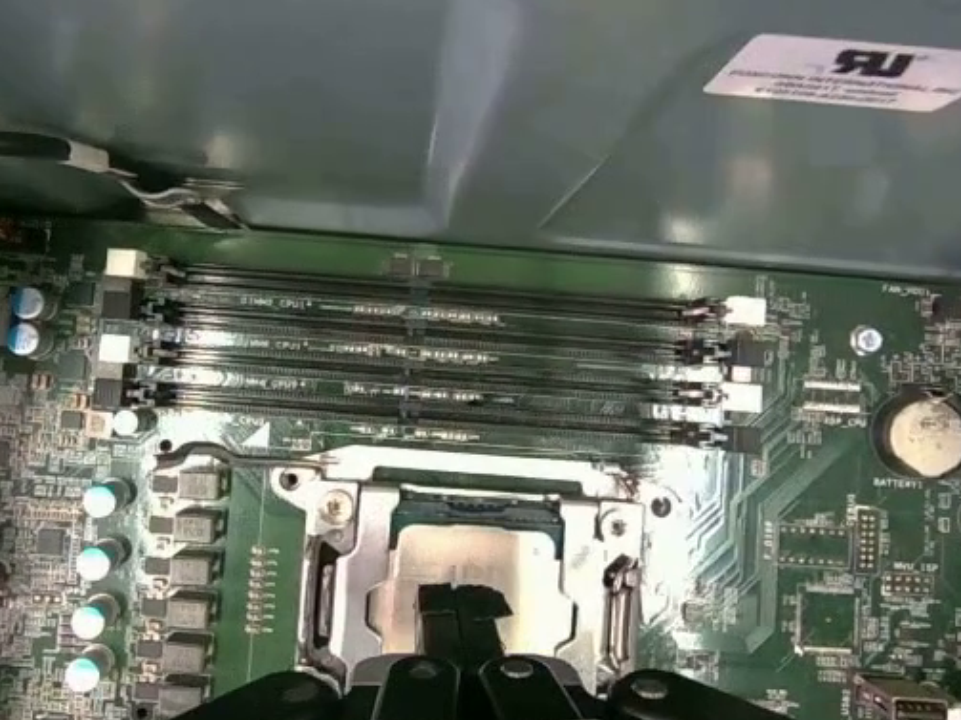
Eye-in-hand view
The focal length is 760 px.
Estimate the round silver coin battery's real width, not how big it looks in the image.

2.0 cm

What is the direct line distance between the green motherboard at (833, 512) and the round silver coin battery at (919, 430)?

2.9 cm

How far from the camera would you say the green motherboard is?

19.3 cm

